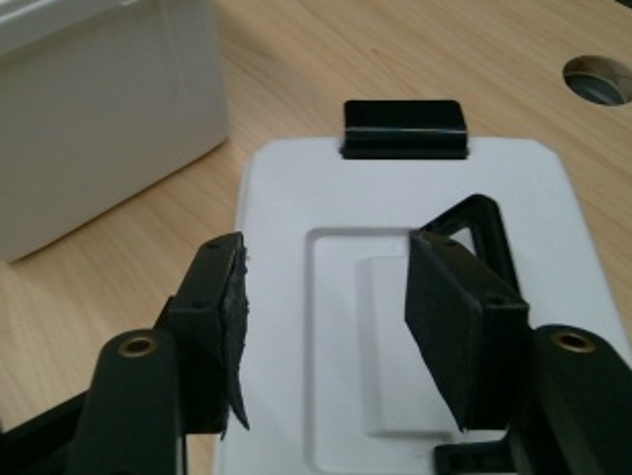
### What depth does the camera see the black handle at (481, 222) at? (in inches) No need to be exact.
8 inches

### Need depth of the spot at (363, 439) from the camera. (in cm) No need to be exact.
17 centimeters

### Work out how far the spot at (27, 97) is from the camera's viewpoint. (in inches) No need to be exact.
7 inches

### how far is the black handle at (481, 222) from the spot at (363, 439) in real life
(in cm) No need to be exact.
10 centimeters

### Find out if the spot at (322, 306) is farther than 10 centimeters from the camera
Yes

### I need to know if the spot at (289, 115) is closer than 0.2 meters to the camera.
No

